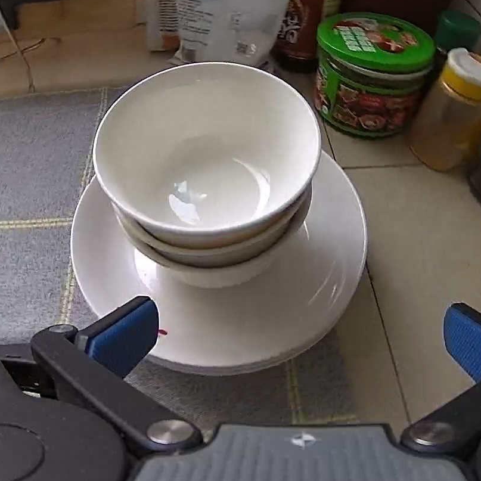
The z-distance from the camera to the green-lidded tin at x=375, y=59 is 33.4 cm.
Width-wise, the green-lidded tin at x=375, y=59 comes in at 9.4 cm.
